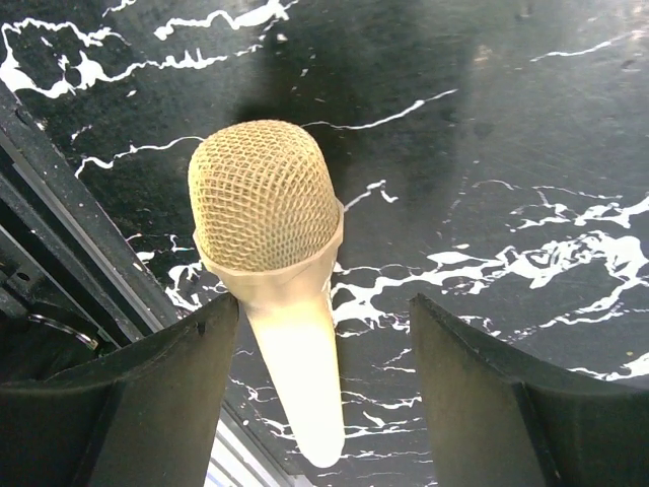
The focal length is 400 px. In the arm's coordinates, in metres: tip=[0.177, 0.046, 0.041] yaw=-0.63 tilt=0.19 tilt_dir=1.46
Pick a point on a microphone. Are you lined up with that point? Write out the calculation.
Microphone: pixel (267, 210)
Spot straight below the gripper: (321, 300)
Gap right in the image ≈ -0.015 m
Gap up in the image ≈ 0.046 m
Image right, in the arm's axes = (cos(yaw), sin(yaw)) = (cos(-0.63), sin(-0.63)) = (0.808, -0.589)
Image up, in the arm's axes = (-sin(yaw), cos(yaw)) = (0.589, 0.808)
Move = gap right × image right + gap up × image up = -0.015 × (0.808, -0.589) + 0.046 × (0.589, 0.808) = (0.015, 0.046) m
New position = tip + move = (0.177, 0.046) + (0.015, 0.046) = (0.192, 0.092) m
Distance to move = √(0.015² + 0.046²) = 0.048 m
Lined up (within 0.02 m)? 0.048 ≥ 0.02, so no
